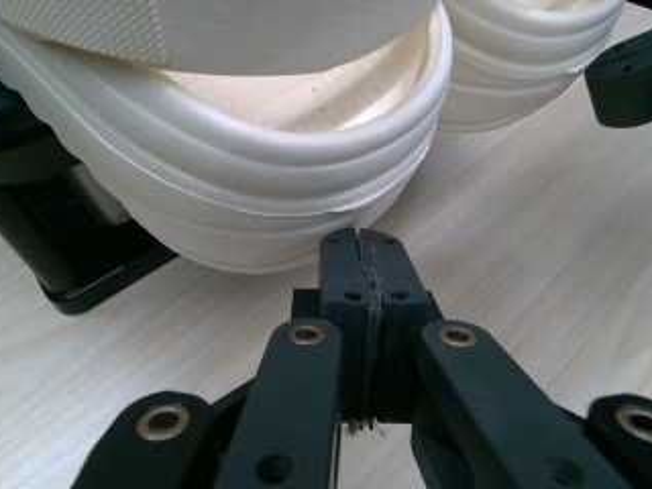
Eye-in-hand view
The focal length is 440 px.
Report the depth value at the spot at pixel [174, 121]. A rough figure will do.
Around 8 centimeters.
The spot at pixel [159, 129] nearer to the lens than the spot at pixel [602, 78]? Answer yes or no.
Yes
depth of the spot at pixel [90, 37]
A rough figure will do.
7 centimeters or so.
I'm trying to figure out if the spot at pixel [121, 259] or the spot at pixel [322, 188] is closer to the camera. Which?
It looks like the spot at pixel [322, 188] is nearer.
